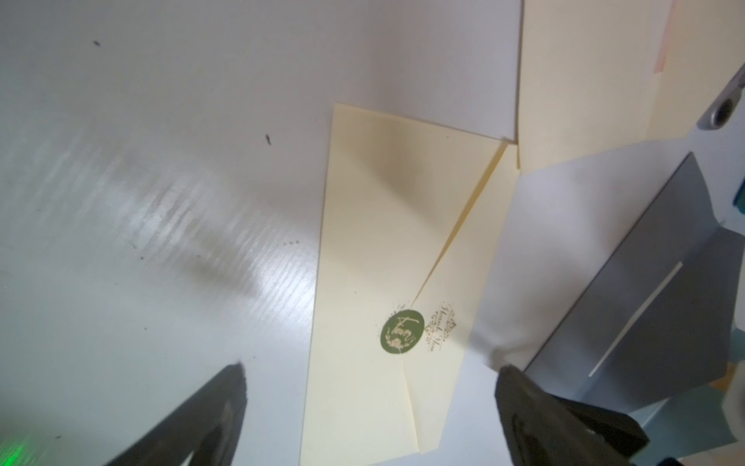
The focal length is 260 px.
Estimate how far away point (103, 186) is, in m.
0.097
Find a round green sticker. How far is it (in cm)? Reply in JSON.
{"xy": [402, 331], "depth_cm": 16.3}
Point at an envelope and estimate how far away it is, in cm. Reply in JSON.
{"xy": [420, 181], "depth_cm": 13.5}
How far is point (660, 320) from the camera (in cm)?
25.0
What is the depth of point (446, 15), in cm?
11.4
